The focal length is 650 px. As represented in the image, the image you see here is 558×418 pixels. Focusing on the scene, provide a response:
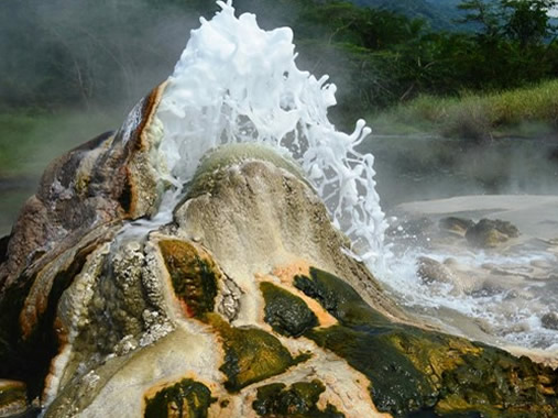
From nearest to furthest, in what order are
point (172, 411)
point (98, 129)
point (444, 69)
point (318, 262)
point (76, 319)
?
point (172, 411), point (76, 319), point (318, 262), point (98, 129), point (444, 69)

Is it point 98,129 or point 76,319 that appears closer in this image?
point 76,319

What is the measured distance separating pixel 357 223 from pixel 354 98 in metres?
22.1

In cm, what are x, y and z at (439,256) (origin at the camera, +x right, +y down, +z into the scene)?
(149, 44, 609)

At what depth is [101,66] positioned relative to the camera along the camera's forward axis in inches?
968

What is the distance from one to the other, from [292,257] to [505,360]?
1162 millimetres

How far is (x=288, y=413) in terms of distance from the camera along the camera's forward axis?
2335 millimetres

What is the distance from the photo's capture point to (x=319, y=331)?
2.90 m

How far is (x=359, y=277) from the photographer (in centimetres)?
390

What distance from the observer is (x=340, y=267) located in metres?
3.72

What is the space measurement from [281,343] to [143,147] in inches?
65.4

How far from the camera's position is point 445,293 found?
4800mm

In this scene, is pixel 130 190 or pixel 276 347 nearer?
pixel 276 347

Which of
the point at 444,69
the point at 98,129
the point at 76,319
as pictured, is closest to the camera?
the point at 76,319

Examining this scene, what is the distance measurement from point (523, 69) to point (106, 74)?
1588 centimetres

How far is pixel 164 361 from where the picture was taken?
102 inches

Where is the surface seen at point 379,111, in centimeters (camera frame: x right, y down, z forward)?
(394, -383, 2582)

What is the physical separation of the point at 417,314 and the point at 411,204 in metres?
5.35

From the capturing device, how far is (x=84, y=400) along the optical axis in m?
2.51

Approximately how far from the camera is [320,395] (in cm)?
241

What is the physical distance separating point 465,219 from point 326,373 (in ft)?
17.1

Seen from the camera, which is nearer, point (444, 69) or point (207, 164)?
point (207, 164)

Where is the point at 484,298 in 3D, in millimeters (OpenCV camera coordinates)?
(1478, 644, 4731)
